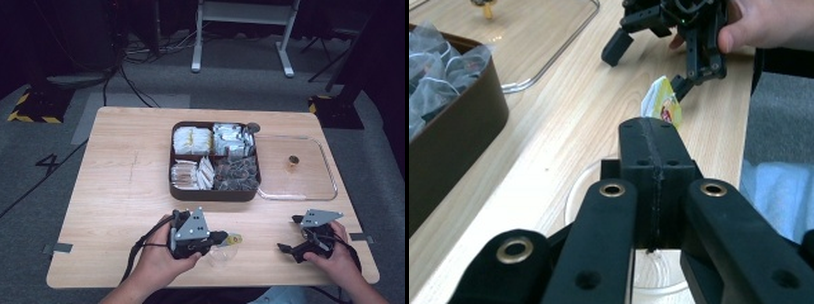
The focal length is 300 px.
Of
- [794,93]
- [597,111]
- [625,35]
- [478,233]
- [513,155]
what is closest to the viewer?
[478,233]

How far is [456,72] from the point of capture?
0.812 ft

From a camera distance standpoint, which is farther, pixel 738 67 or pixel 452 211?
pixel 738 67

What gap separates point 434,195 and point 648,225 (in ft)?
0.664

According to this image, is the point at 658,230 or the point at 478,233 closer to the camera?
the point at 658,230

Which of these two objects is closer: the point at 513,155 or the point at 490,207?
the point at 490,207

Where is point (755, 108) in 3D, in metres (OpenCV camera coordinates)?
(0.599, -0.181, 1.221)

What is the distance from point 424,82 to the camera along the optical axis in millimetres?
225

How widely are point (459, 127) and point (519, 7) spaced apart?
285mm

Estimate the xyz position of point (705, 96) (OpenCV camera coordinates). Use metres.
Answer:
(0.103, -0.061, 0.324)

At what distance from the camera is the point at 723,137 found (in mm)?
286

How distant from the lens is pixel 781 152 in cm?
107.6

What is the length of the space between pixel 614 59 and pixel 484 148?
0.571 ft

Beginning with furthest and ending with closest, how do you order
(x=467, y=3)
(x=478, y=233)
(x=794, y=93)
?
(x=794, y=93), (x=467, y=3), (x=478, y=233)

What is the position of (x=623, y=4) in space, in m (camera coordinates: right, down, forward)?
(0.014, -0.162, 0.328)

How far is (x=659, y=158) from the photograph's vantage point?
93 mm

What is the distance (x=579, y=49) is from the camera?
0.376 metres

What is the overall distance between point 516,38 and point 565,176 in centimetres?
23.1

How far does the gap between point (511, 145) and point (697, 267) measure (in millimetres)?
231

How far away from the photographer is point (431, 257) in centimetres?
21.2

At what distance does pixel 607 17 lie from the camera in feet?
1.406

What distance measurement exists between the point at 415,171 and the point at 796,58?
427 millimetres

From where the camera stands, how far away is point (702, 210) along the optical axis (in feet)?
0.231
